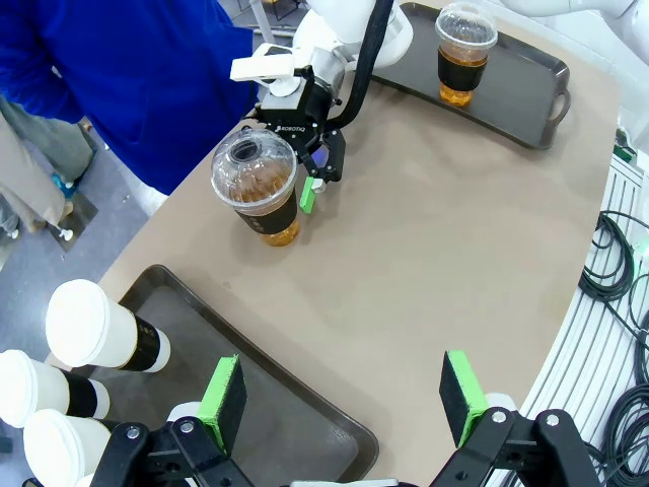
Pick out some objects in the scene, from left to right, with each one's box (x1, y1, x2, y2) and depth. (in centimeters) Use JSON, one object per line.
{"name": "white paper cup", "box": [0, 350, 110, 428], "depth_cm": 28.2}
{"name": "white paper cup", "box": [23, 410, 111, 487], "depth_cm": 25.0}
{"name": "white paper cup", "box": [46, 280, 170, 372], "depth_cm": 30.0}
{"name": "dark gray tray", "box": [80, 266, 378, 486], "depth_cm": 40.0}
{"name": "dark gray tray", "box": [373, 3, 570, 149], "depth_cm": 56.3}

